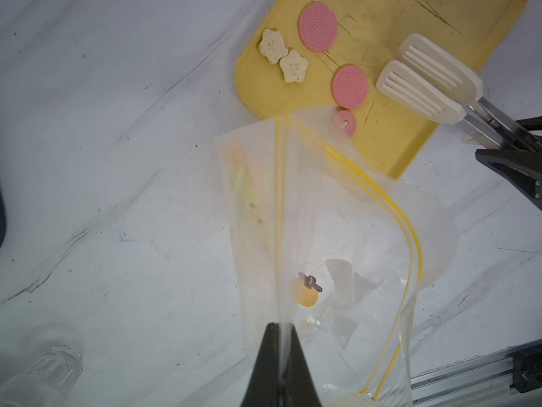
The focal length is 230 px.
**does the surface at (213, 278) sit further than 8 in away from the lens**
yes

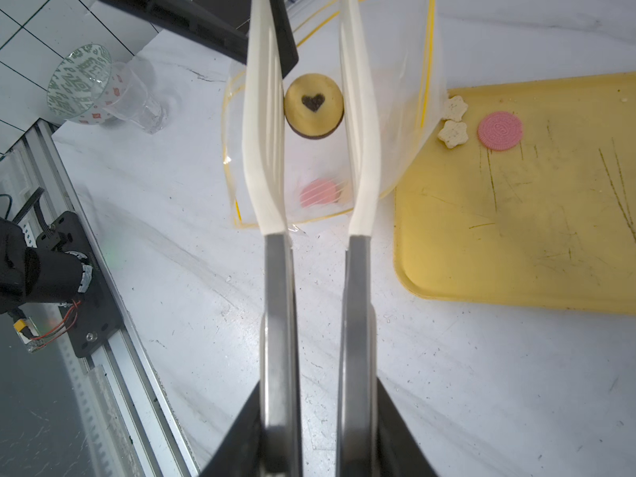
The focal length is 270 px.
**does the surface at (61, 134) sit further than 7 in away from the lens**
yes

